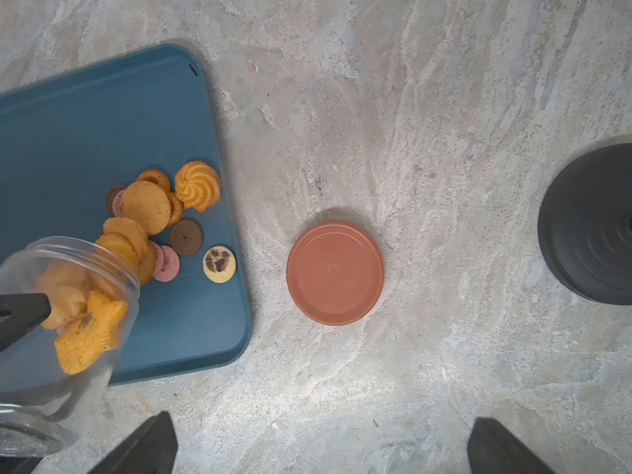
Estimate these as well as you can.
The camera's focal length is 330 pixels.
### To reach the blue tray seen at (20, 148), how far do I go left or right, up or down, forward or back?
11.6 inches left; 1.0 inches up; 10.2 inches forward.

### How far must I translate sideways so my jaws align with the brown lid seen at (335, 272)?
0.4 inches right.

### side-to-side offset of the jar seen at (36, 335) from fingertips
6.6 inches left.

